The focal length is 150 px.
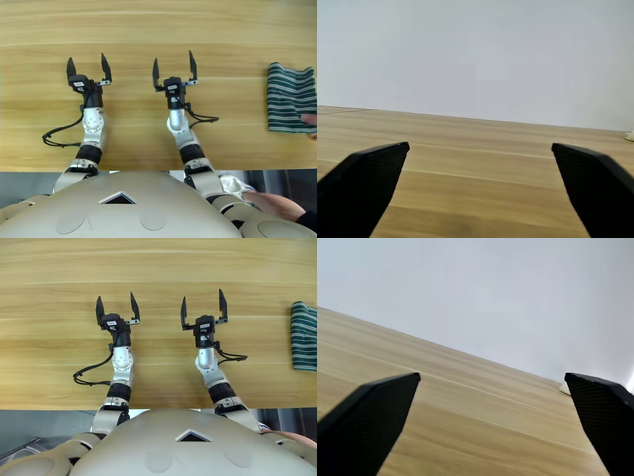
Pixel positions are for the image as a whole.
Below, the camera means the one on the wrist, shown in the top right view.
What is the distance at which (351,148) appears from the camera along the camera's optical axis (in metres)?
0.300

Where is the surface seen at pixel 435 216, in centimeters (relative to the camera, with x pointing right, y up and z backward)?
(-4.4, -9.2, -15.6)

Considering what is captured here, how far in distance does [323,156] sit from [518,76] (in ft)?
1.821

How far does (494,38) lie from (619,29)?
40.2cm

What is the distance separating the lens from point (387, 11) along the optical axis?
20.65 inches

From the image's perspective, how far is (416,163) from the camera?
25.4 cm

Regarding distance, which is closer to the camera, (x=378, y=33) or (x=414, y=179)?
(x=414, y=179)

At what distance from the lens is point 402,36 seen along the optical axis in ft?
1.772

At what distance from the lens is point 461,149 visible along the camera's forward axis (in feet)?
1.062

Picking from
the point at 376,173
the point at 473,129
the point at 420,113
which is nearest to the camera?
the point at 376,173

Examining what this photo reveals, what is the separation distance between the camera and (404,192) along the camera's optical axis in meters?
0.187

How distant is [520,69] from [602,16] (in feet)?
0.963

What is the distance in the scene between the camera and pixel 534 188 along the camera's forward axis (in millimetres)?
212

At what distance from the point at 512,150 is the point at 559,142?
0.158m

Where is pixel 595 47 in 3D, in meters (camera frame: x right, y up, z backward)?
(0.387, 0.264, -0.491)

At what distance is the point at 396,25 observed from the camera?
0.533 metres

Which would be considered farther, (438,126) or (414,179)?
(438,126)
